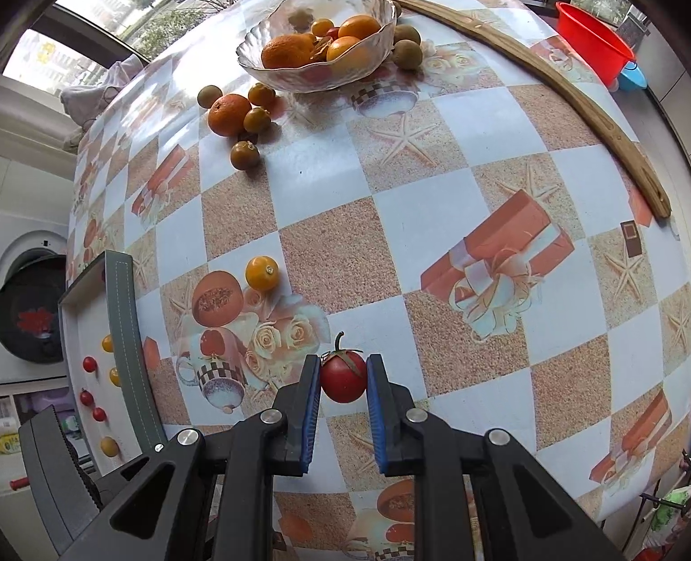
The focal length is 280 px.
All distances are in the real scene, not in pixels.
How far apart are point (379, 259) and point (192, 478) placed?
0.141 meters

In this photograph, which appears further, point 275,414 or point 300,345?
point 300,345

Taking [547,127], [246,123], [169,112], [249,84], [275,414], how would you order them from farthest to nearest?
[169,112] → [249,84] → [246,123] → [547,127] → [275,414]

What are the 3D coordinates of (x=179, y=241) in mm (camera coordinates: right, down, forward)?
(-143, -36, 206)

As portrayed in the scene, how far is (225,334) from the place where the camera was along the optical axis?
18.4 cm

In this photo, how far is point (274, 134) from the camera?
19.0 cm

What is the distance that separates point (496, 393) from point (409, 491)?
0.286ft

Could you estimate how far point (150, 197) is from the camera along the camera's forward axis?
0.226 m

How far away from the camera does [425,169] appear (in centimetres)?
15.8

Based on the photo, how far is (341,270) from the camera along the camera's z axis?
16.6 centimetres

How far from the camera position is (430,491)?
0.157ft

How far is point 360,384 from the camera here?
0.112 meters

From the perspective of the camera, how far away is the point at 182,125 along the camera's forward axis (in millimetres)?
226

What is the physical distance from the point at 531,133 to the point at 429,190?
3.72 inches

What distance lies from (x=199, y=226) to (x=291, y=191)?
3.41 inches

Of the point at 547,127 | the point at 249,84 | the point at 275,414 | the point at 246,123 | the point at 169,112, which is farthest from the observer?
the point at 169,112

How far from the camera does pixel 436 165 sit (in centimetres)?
15.6

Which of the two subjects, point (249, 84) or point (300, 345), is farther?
point (249, 84)

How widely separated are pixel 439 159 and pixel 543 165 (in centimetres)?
7.5

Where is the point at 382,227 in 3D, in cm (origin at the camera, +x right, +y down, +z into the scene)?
(2.2, -3.2, 16.2)

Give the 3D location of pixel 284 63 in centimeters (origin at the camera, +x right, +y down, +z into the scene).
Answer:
(-4.1, -14.9, 14.1)

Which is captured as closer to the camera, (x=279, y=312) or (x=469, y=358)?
(x=469, y=358)
